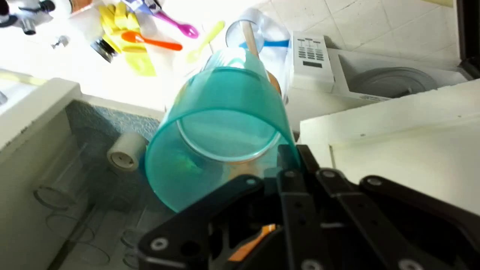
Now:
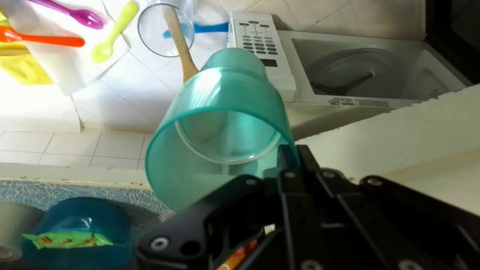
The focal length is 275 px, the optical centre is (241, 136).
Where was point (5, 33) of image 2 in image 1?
[135, 36]
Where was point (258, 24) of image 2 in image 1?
[312, 40]
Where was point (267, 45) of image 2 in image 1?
[316, 54]
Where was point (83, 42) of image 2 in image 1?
[181, 48]
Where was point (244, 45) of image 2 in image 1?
[299, 52]
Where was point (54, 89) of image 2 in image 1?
[153, 81]
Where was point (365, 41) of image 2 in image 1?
[403, 62]
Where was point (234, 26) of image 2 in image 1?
[293, 41]
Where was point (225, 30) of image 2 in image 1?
[286, 45]
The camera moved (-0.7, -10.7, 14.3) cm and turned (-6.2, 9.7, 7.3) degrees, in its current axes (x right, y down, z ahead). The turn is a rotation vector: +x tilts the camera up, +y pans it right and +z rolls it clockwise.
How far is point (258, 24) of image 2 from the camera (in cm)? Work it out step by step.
In image 1: (312, 40)
Lens distortion: small
With the camera's turn undone = (312, 40) rotated by (6.2, -9.7, -7.3) degrees = (251, 3)
Disparity in y = 3 - 24 = -21 px
Pixels from centre = 3 - 136 = -133 px
Depth = (focal length · move down - pixels from centre · move ahead) / disparity = (275 · (-10.7) - (-133) · 14.3) / (-21) = (-2942.5 - (-1901.9)) / (-21) = -1040.6 / (-21) = 49.6 cm
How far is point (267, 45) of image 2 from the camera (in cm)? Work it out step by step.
In image 1: (316, 54)
Lens distortion: small
With the camera's turn undone = (316, 54) rotated by (6.2, -9.7, -7.3) degrees = (257, 17)
Disparity in y = 17 - 45 = -28 px
Pixels from centre = 17 - 136 = -119 px
Depth = (focal length · move down - pixels from centre · move ahead) / disparity = (275 · (-10.7) - (-119) · 14.3) / (-28) = (-2942.5 - (-1701.7)) / (-28) = -1240.8 / (-28) = 44.3 cm
